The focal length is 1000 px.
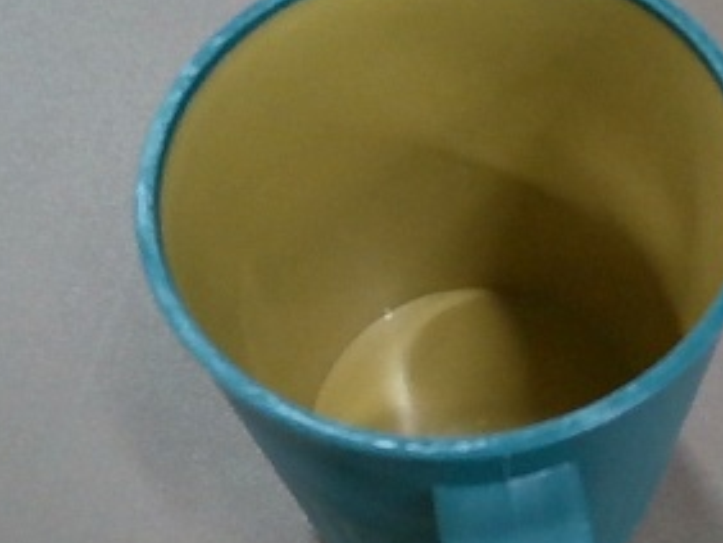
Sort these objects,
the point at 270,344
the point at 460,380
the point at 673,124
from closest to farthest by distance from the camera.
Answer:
1. the point at 673,124
2. the point at 270,344
3. the point at 460,380

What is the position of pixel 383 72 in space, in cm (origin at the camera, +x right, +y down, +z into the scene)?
(0.4, -3.3, 16.8)

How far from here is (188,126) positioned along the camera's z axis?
0.14 m

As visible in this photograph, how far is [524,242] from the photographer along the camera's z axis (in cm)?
20.7

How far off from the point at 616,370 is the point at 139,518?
0.10m

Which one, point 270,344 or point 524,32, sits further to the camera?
point 270,344

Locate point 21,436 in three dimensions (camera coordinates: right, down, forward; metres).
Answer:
(-0.073, 0.036, 0.228)

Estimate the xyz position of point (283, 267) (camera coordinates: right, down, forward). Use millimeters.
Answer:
(-13, -1, 183)

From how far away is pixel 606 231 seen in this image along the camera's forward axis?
18.8cm

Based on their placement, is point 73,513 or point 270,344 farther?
point 73,513

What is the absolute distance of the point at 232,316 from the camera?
16.3cm

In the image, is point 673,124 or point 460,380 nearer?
point 673,124

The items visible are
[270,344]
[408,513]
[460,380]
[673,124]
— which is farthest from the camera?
[460,380]

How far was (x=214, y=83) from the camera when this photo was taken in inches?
5.80

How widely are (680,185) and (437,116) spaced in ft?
0.15

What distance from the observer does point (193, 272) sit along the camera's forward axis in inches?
5.76

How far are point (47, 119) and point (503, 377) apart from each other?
0.474 ft

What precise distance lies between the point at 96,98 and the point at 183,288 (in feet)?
0.52

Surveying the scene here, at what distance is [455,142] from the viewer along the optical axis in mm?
184

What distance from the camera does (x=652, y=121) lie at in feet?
0.51

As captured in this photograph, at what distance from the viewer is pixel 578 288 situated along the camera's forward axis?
21.2cm

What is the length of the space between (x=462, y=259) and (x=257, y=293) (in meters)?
0.06

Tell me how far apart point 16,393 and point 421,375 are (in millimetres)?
91
